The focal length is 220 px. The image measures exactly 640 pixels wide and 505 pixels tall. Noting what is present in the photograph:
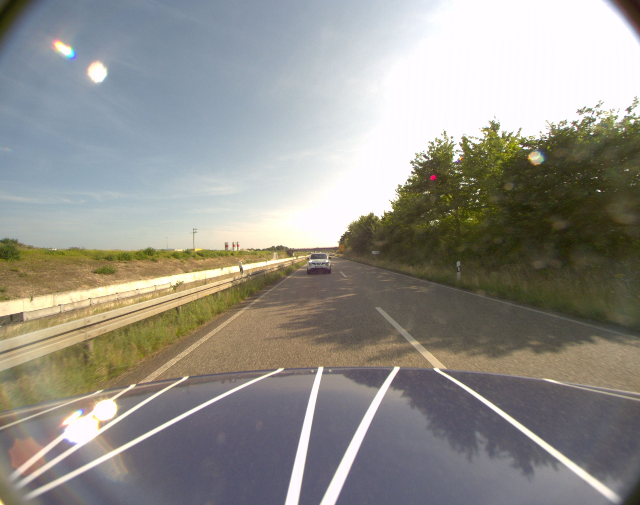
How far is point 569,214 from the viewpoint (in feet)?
29.7

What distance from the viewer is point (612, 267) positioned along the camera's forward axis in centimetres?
759

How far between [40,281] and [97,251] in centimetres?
2107

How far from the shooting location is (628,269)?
21.5 ft

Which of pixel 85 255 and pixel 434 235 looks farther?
pixel 85 255

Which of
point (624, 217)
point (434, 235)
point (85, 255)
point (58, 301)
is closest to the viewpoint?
point (624, 217)

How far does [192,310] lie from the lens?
18.8 ft

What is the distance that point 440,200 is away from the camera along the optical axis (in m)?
18.2

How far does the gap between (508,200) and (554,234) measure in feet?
7.89

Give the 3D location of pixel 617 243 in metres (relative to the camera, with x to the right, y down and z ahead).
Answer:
(10.08, -0.39, 7.65)

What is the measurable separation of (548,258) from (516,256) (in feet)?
5.87

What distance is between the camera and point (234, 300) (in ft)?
24.8

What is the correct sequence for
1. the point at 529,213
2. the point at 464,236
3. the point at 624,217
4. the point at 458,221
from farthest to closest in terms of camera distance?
the point at 458,221 > the point at 464,236 > the point at 529,213 > the point at 624,217

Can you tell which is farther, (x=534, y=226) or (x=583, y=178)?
(x=534, y=226)

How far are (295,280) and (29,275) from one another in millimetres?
46046

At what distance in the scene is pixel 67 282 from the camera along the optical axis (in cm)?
3570

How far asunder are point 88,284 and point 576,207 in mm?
57275

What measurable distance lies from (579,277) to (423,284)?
17.4 feet

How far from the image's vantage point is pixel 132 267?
5179cm

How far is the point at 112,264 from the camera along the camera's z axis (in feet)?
149

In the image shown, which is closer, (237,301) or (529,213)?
(237,301)

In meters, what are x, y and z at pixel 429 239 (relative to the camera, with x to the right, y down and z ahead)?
(10.26, -1.44, 21.30)

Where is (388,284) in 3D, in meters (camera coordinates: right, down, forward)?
(3.42, 1.50, 11.36)
